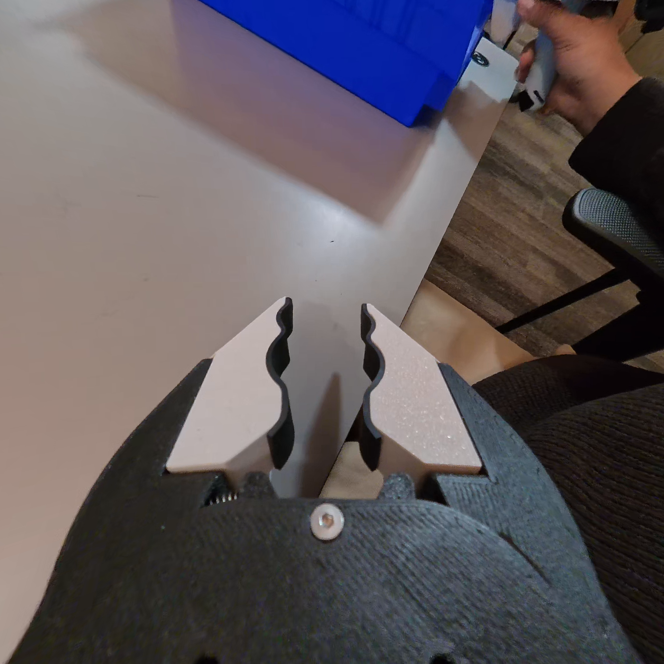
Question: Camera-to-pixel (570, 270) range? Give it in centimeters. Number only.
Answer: 148.5

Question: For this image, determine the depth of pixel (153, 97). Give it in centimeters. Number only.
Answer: 20.6

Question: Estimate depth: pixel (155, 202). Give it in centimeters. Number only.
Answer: 17.4

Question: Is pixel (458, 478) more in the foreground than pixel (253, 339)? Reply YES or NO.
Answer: YES

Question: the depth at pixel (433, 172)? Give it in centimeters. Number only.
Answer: 26.3

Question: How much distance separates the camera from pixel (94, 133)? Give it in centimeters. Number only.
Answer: 18.1

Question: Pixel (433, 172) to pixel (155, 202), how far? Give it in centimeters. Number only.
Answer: 23.5

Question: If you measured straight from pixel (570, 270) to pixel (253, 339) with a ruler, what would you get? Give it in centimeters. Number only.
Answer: 192.5

